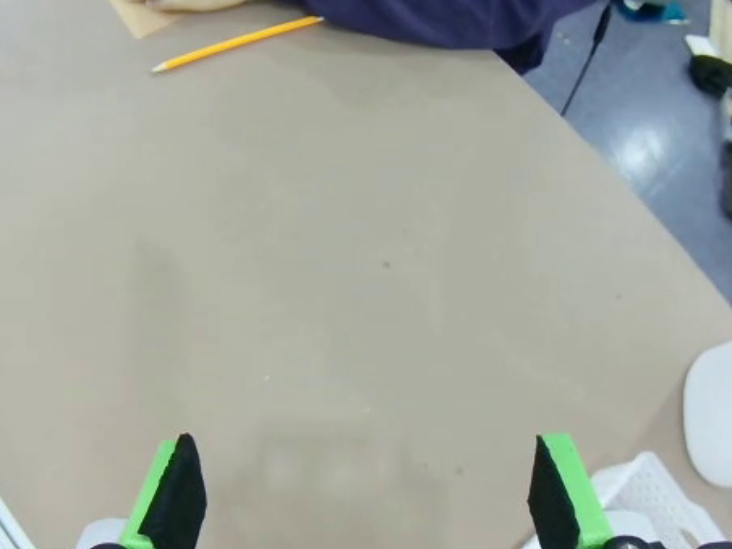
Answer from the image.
<question>what is distance of the surface at (161, 75) to the camera
Answer in centimetres. Tell me briefly.</question>
<answer>About 50.0 cm.</answer>
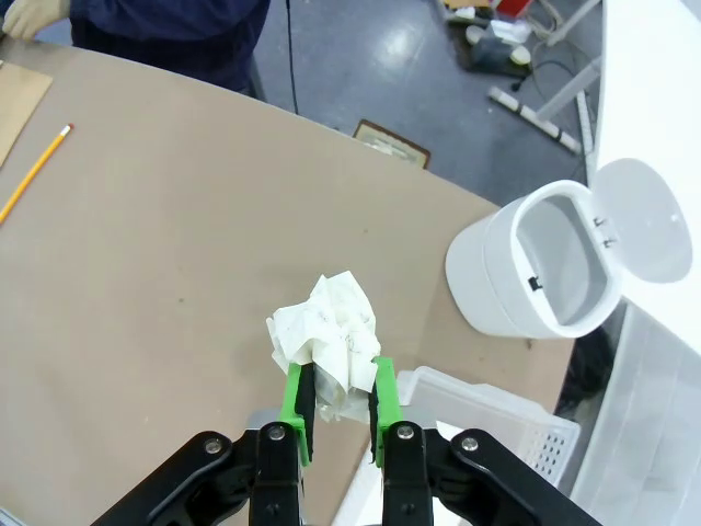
<question>what is distance of the surface at (52, 378) to the camera
Answer in centimetres. Tell me briefly.</question>
<answer>About 33.8 cm.</answer>
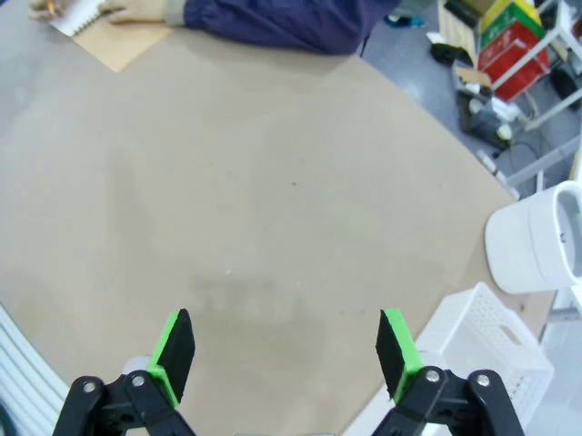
<question>what is distance of the surface at (453, 104) to the camera
Answer in centimetres. Tell me briefly.</question>
<answer>About 162.8 cm.</answer>
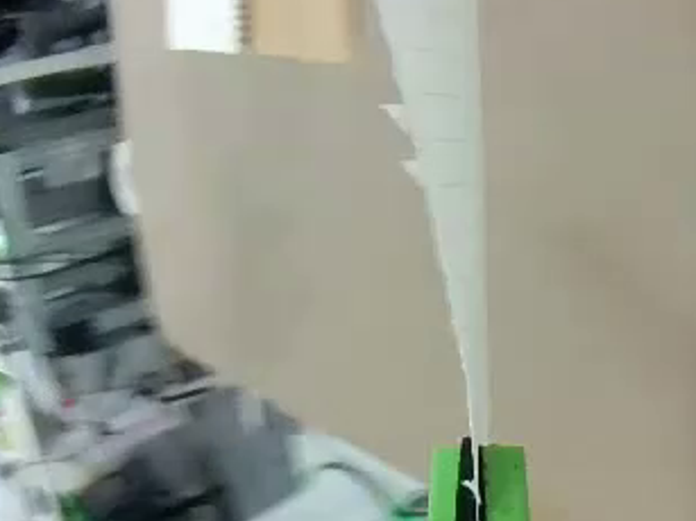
<question>what is distance of the surface at (361, 19) to the camera
Answer in centimetres. Tell me briefly.</question>
<answer>About 52.4 cm.</answer>
